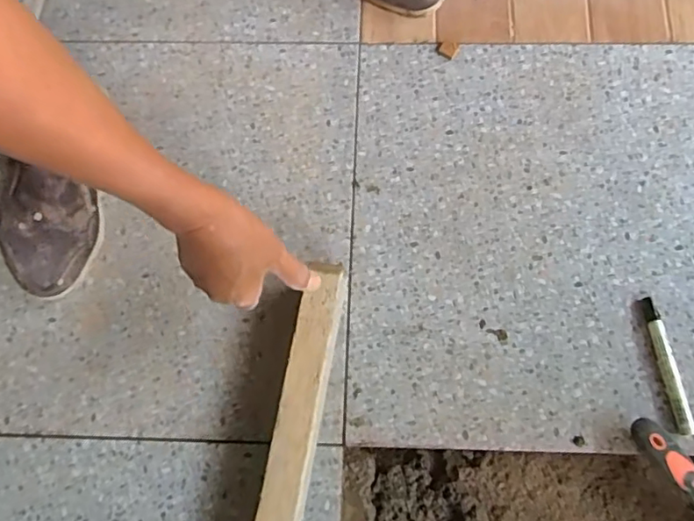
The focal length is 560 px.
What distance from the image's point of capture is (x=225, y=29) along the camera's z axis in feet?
2.439

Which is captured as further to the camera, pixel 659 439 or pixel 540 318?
pixel 540 318

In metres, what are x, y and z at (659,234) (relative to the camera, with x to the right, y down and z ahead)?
(0.361, -0.030, 0.630)

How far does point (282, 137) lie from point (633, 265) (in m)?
0.440

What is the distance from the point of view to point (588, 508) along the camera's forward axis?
601 millimetres

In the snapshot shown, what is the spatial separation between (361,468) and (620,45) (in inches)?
23.69

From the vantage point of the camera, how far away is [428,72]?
2.310ft

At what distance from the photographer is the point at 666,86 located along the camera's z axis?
672mm

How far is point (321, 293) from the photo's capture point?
1.912 ft

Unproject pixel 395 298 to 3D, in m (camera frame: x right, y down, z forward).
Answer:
(0.056, 0.042, 0.640)

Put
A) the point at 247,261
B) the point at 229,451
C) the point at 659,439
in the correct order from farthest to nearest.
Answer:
1. the point at 229,451
2. the point at 659,439
3. the point at 247,261

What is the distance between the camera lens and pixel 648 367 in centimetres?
59.6

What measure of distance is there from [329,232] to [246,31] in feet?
0.991

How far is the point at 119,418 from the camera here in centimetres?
62.8

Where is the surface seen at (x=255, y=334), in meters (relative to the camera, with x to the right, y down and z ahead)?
(-0.101, 0.082, 0.639)

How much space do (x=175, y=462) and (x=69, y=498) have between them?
111mm

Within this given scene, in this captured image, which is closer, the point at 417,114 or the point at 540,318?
the point at 540,318

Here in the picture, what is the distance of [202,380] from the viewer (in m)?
0.630

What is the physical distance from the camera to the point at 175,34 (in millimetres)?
749

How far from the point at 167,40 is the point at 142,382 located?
17.29 inches

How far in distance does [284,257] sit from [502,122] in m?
0.336

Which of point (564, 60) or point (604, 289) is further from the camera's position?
point (564, 60)

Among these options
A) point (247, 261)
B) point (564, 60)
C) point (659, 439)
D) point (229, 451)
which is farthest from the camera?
point (564, 60)
